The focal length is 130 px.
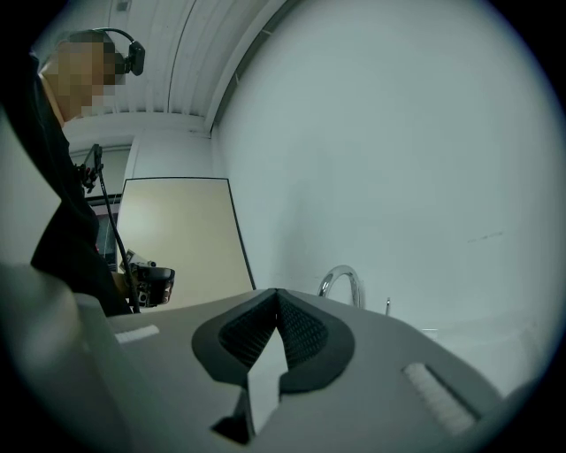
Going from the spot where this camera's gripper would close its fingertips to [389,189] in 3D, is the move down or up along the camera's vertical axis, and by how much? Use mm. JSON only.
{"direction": "up", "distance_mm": 142}

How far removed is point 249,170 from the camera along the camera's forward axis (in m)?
0.877

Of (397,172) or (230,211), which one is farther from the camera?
(230,211)

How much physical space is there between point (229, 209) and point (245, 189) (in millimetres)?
264

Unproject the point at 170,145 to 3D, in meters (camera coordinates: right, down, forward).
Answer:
(-1.329, -0.955, 1.238)

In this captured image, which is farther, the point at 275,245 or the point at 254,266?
the point at 254,266

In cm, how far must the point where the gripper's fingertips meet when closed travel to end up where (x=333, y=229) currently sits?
38.8

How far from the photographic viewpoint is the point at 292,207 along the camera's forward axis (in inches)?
23.23

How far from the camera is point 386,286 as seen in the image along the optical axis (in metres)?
0.304

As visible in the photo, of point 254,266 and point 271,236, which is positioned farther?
point 254,266

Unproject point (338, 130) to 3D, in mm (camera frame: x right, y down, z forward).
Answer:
(203, -316, 381)

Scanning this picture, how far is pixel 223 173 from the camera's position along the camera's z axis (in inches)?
51.21

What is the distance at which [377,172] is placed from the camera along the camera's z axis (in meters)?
0.312

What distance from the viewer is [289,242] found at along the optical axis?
24.48 inches

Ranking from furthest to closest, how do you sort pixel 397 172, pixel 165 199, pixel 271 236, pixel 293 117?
pixel 165 199 > pixel 271 236 > pixel 293 117 > pixel 397 172

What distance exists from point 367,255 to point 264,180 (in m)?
0.619

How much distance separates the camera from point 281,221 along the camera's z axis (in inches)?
25.80

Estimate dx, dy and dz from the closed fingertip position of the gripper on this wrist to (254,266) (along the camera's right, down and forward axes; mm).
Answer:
(-167, 257, 815)

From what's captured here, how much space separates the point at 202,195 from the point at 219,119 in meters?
1.294

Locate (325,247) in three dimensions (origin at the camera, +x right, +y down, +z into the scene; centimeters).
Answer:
(17.0, 8.8, 47.3)

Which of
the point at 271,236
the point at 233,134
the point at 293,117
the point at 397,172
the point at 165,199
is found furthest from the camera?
the point at 233,134

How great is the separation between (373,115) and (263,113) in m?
0.688

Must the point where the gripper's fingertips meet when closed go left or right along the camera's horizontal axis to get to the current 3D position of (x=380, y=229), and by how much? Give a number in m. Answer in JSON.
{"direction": "right", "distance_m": 0.290}

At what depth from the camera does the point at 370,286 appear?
0.342m

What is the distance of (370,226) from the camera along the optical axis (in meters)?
0.343

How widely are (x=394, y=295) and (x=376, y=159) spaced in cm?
38.9

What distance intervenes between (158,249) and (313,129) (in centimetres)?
109.9
